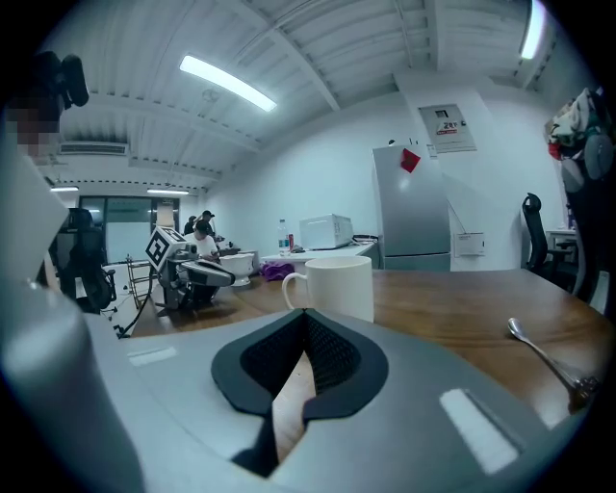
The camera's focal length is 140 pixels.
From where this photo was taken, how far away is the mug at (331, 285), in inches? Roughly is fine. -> Approx. 6 inches.
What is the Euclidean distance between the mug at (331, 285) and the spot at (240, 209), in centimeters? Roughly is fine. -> Approx. 304 centimeters.
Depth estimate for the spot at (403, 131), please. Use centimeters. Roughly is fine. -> Approx. 115 centimeters.
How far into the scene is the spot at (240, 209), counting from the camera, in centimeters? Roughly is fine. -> Approx. 275 centimeters.
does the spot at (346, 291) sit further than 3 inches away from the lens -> Yes.
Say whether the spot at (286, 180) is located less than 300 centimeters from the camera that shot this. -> Yes.
